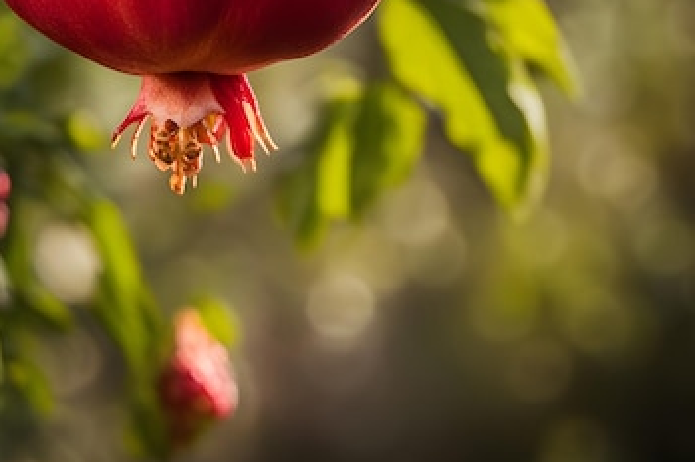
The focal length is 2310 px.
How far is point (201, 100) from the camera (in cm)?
39.6
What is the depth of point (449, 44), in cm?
58.8
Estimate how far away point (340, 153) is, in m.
0.670
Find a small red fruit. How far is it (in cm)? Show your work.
Pixel: (195, 381)
Edge pixels: (189, 443), (197, 314)
Apparent size = √((197 − 189)² + (443 − 314)²) = 129 px
Physical size ≈ 3.8 cm
Distance = focal length × physical size ÷ apparent size = 2310 × 3.8 ÷ 129 = 68.0 cm
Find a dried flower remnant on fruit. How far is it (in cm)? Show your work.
Pixel: (195, 123)
Edge pixels: (114, 131), (263, 121)
Apparent size = √((263 − 114)² + (131 − 121)²) = 149 px
Physical size ≈ 2.6 cm
Distance = focal length × physical size ÷ apparent size = 2310 × 2.6 ÷ 149 = 40.3 cm
